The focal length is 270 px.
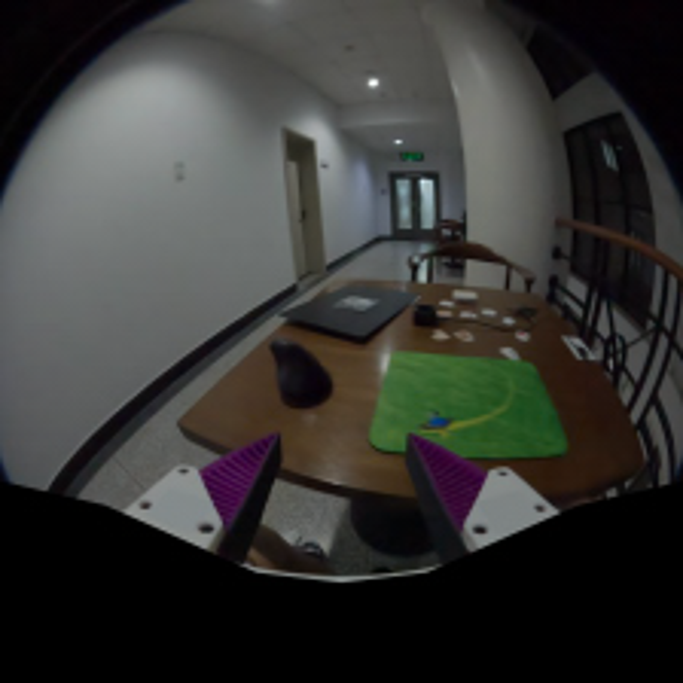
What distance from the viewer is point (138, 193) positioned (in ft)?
3.702
